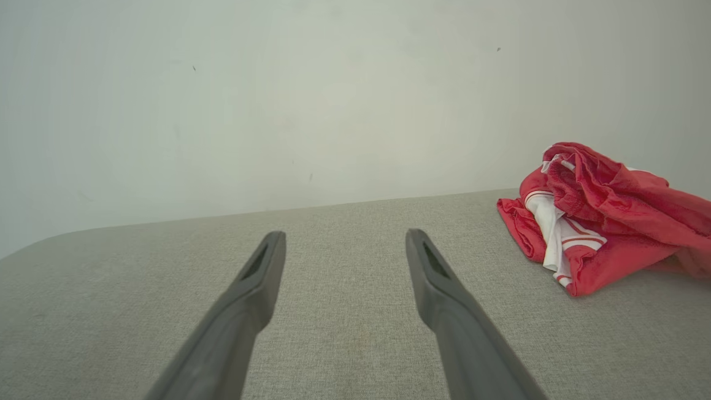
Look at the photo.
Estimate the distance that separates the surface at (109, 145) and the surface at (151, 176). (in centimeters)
It comes to 10.7 centimeters.

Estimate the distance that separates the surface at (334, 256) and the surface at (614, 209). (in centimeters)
It comes to 25.9 centimeters.

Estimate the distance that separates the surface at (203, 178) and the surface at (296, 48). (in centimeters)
It comes to 34.8 centimeters.

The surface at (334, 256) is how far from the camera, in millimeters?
I'd estimate 332 millimeters.

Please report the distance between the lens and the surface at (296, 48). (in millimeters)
Depth: 583 millimeters.

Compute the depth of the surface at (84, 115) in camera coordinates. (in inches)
It's roughly 25.8 inches from the lens.

